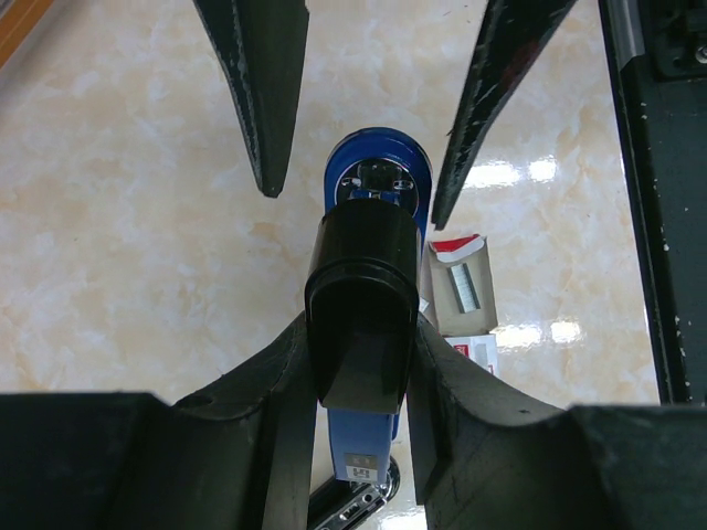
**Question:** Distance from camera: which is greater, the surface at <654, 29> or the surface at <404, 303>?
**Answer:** surface at <654, 29>

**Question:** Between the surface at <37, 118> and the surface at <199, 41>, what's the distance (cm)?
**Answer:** 14.0

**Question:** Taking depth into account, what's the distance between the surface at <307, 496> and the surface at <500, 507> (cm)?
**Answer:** 8.2

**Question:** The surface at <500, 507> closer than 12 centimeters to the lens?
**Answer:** Yes.

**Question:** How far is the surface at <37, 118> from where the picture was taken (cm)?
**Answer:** 33.2

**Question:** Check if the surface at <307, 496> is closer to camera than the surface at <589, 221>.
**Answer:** Yes.

